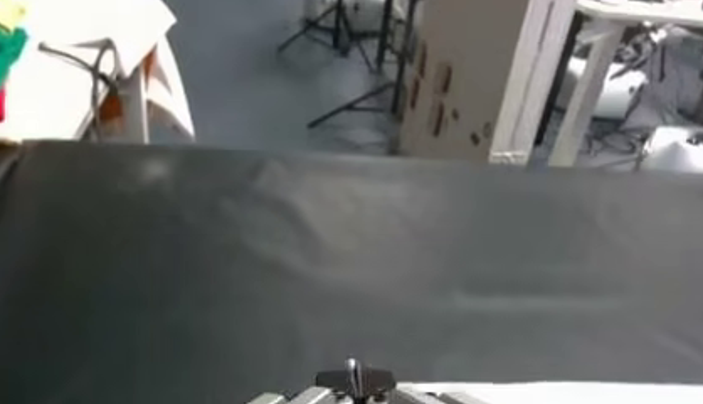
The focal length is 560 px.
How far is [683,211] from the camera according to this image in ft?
1.786

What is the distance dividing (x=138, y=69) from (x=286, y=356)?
841 mm

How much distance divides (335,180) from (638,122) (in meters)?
2.900

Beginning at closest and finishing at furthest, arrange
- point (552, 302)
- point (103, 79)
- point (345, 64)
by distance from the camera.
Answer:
point (552, 302), point (103, 79), point (345, 64)

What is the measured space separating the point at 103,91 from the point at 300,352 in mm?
478

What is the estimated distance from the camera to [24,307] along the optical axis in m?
0.335

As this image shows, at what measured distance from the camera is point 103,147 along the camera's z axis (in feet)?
1.663

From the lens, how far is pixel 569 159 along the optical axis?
5.412ft

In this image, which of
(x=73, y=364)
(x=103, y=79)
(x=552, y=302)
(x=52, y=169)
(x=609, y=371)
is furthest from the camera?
(x=103, y=79)

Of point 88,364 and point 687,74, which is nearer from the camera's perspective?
point 88,364

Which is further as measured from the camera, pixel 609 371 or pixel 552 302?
pixel 552 302

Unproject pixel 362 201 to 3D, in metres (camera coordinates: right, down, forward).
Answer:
(0.009, 0.000, 0.486)

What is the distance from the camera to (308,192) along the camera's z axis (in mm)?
485

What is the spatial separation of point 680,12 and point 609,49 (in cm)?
17.8

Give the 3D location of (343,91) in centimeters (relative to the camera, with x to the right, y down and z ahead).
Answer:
(-4.1, -55.2, 285.8)

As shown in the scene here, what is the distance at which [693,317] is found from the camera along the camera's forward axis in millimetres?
411

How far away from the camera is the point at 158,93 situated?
1063 mm

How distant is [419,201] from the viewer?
498 mm

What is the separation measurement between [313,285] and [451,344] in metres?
0.103

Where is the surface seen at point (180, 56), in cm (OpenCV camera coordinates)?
(-91.7, -77.4, 299.5)

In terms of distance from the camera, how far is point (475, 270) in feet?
1.390

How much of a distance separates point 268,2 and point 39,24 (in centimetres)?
355.8

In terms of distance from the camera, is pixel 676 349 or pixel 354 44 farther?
pixel 354 44
